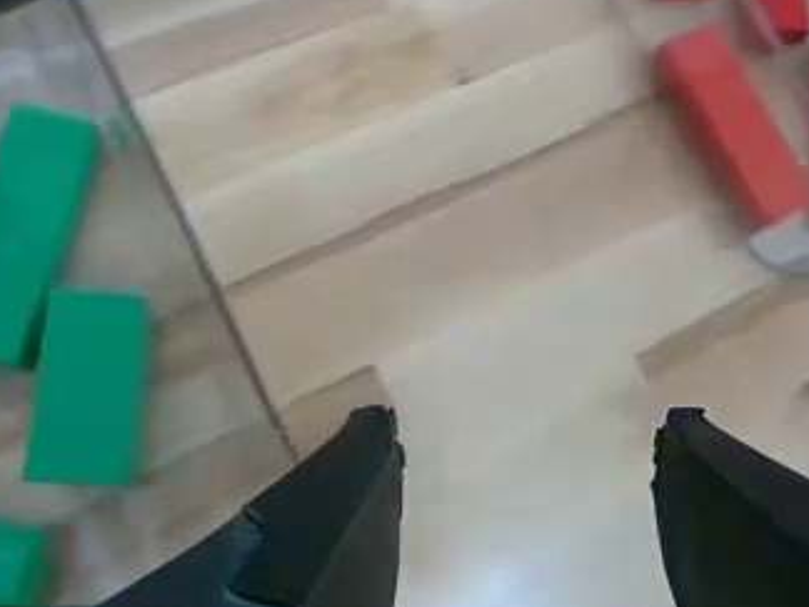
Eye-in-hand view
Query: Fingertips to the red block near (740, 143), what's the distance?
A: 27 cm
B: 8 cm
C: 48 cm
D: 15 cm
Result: A
